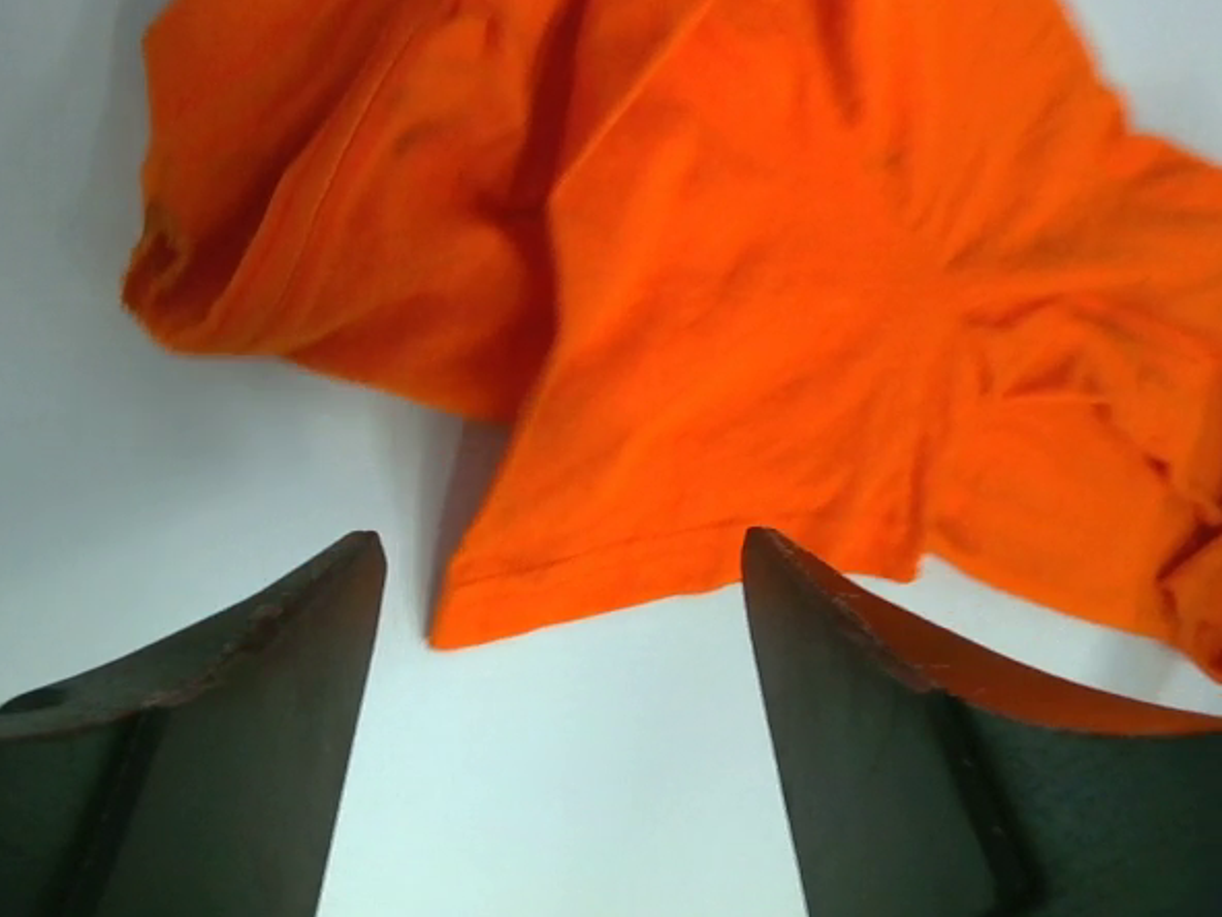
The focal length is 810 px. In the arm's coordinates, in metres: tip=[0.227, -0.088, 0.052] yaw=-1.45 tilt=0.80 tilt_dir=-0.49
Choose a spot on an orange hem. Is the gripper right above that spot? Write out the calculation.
Orange hem: at (614, 595)
Where the gripper would land: (480, 500)
Gap right in the picture ~ 0.041 m
Gap up in the picture ~ -0.035 m
Picture right, in the arm's axes = (cos(yaw), sin(yaw)) = (cos(-1.45), sin(-1.45)) = (0.121, -0.993)
Picture up, in the arm's axes = (-sin(yaw), cos(yaw)) = (0.993, 0.121)
Move = gap right * picture right + gap up * picture up = 0.041 * (0.121, -0.993) + (-0.035) * (0.993, 0.121) = (-0.030, -0.045) m
Goal = tip + move = (0.227, -0.088) + (-0.030, -0.045) = (0.197, -0.133) m
Distance to move = sqrt((-0.030)**2 + (-0.045)**2) = 0.054 m
Lined up (within 0.02 m)? 0.054 >= 0.02, so no
